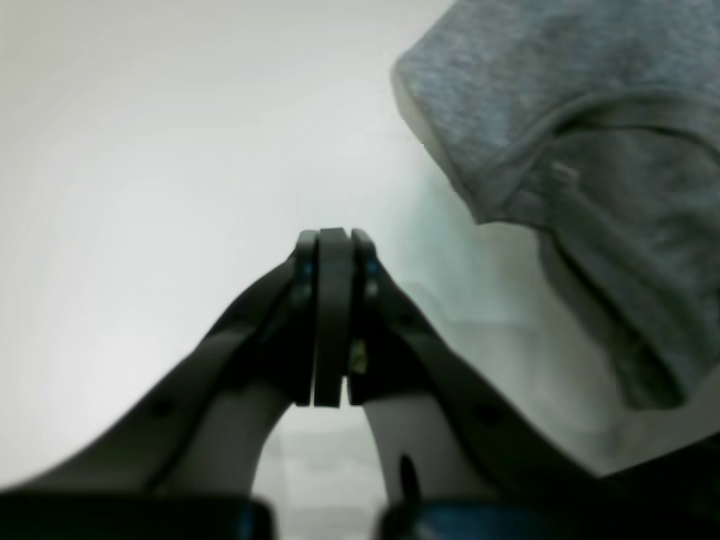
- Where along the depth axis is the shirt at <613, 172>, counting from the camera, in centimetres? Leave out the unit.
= 20.6
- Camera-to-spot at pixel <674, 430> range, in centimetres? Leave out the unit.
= 23.0
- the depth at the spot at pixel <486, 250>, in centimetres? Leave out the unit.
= 21.3
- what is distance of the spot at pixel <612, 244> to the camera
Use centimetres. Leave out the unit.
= 20.6
